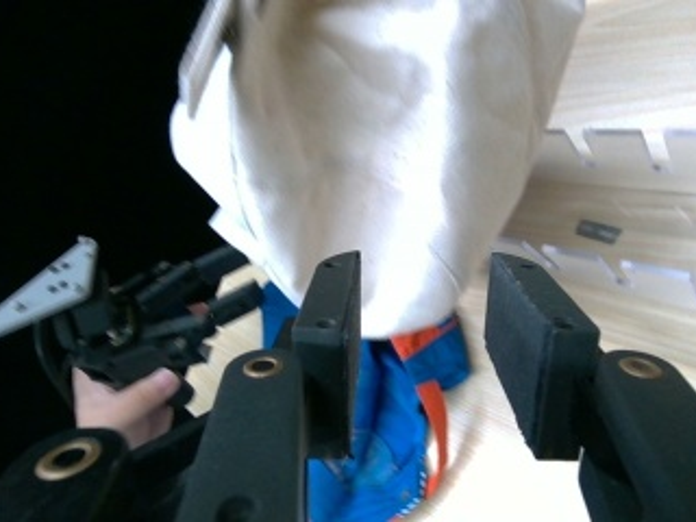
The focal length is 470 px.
Which one's nearer, the spot at 375,142 or the spot at 594,283?
spot at 375,142
Estimate the distance between the camera and the spot at 612,381. I need it in centimeters. Digits only.
6.5
Which is more close to camera, the spot at 57,364 or the spot at 292,153?
spot at 292,153
Can you estimate how far the spot at 292,153 is from the spot at 362,479 in centimeters? Digits only.
26.2
I want to know how far the spot at 392,440 is from the camera. I need it in centimeters. Digits only.
34.0
